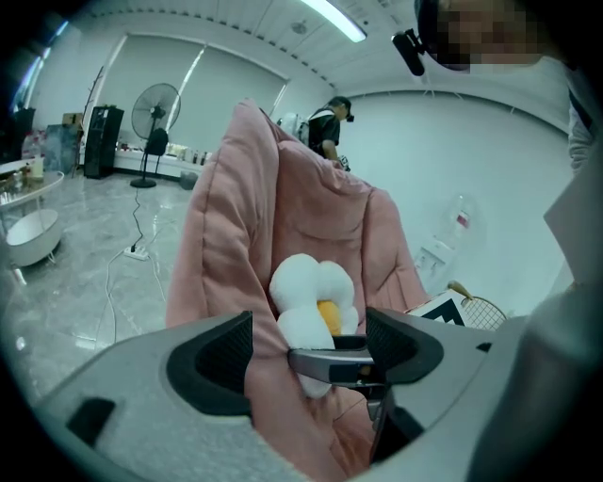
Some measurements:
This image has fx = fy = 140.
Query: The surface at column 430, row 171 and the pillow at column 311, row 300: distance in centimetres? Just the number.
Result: 185
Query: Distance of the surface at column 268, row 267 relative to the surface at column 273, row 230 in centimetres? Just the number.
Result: 9
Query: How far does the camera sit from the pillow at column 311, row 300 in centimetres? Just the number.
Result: 23
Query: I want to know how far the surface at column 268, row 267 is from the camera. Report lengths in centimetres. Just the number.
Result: 24
